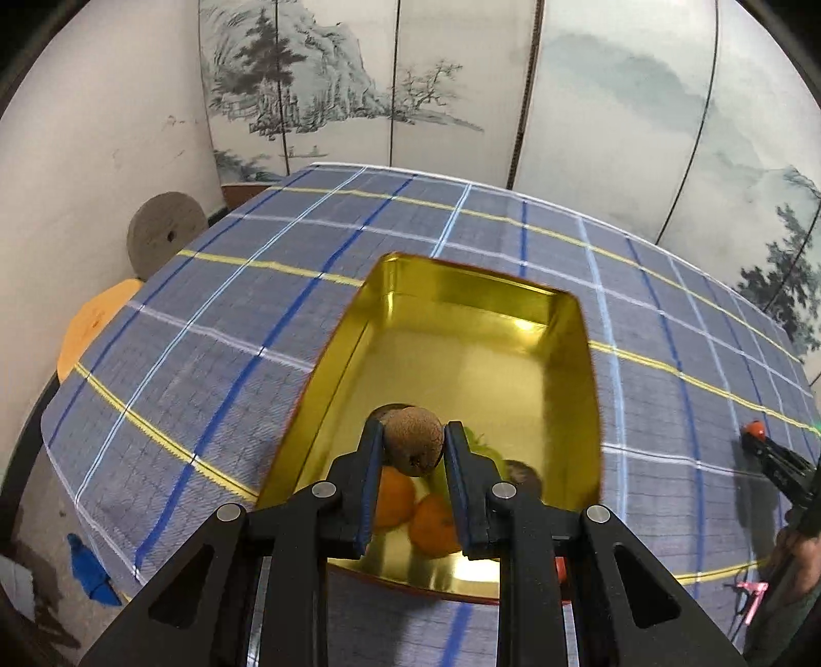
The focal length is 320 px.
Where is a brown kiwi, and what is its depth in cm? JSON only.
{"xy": [413, 440], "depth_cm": 10.9}
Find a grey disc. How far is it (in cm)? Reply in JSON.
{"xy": [164, 236], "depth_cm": 107.5}
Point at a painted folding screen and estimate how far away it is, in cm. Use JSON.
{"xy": [462, 77], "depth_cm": 65.1}
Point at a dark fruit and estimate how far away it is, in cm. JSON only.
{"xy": [524, 473], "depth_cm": 16.9}
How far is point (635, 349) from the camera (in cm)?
27.6
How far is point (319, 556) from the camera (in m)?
0.055
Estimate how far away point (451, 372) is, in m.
0.246
